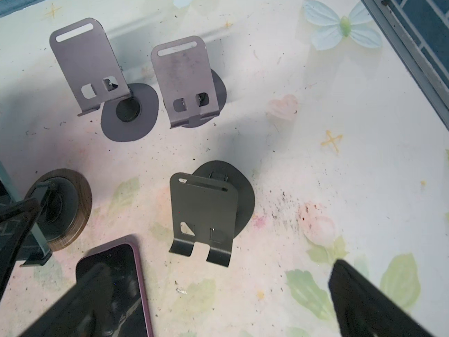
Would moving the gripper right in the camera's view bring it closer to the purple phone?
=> No.
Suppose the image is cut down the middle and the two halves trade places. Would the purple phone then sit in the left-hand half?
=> No.
